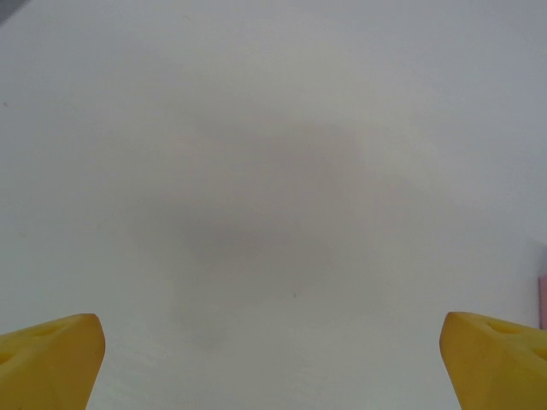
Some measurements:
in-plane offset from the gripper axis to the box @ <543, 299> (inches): right: 8.0, then down: 4.0
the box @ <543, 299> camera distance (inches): 9.9
